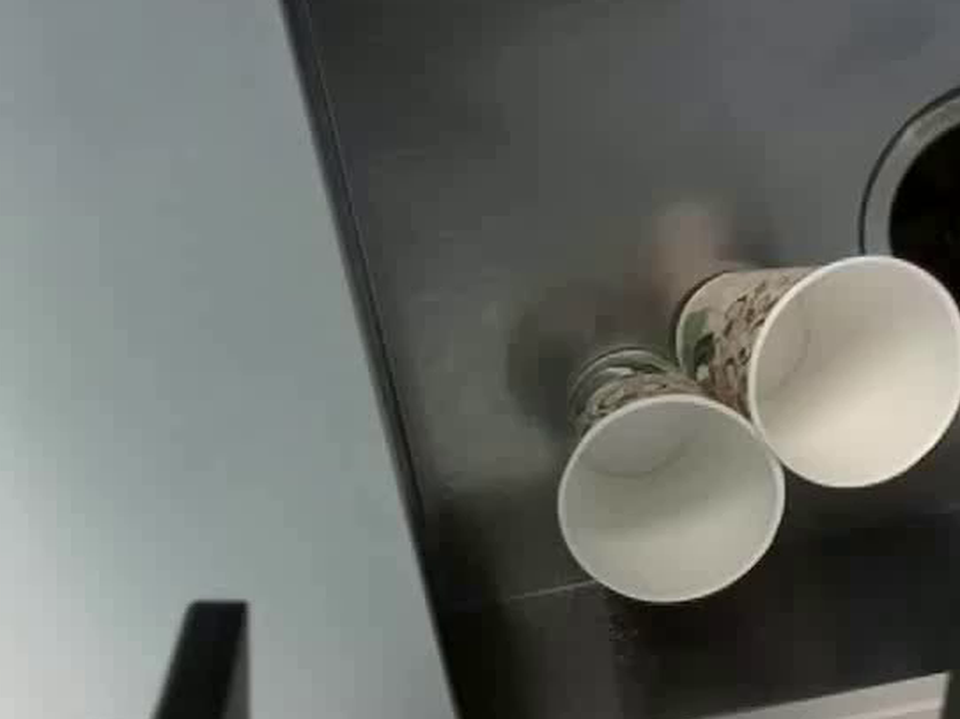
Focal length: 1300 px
Input: How wide is the outer cup at 673,489 from the gripper's point of view?
Output: Something like 9.0 centimetres.
